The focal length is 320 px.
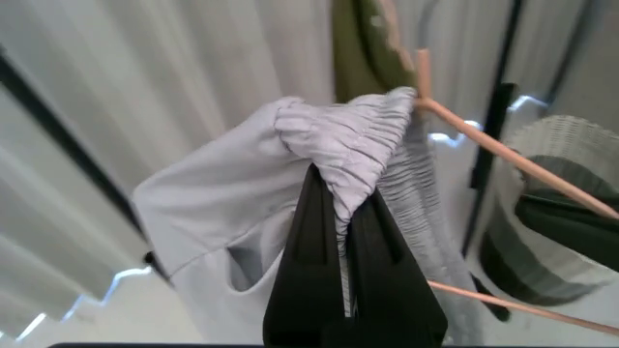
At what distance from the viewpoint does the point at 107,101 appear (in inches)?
37.50

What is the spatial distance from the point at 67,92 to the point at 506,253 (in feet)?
4.544

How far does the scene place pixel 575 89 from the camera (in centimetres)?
140.6

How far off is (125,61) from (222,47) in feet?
0.937

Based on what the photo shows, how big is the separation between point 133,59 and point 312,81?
1.950 feet

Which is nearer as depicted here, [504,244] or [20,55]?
[20,55]

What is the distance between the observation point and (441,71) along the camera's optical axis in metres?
1.358

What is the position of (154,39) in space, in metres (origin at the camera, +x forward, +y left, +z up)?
(0.898, 0.444, 0.395)

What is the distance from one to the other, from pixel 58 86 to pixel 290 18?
2.327ft

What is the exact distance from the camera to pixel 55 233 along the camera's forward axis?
3.737ft

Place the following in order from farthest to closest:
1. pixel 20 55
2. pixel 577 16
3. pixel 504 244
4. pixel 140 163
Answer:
pixel 577 16
pixel 140 163
pixel 504 244
pixel 20 55

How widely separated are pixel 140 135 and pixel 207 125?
223 millimetres

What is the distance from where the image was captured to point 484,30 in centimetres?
127.7

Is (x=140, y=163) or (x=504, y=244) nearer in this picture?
(x=504, y=244)

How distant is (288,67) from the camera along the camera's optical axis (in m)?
1.106

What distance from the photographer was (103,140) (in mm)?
1007

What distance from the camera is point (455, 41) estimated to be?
1.277 meters

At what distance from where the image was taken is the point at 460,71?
137.9cm

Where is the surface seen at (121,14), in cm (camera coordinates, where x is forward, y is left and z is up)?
(83.2, 50.2, 43.2)

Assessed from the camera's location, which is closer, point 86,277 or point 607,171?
point 607,171

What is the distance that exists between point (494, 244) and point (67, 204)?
146.0 cm

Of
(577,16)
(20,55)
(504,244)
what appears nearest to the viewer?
(20,55)

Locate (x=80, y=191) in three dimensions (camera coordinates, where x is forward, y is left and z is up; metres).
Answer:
(1.078, 0.791, -0.058)
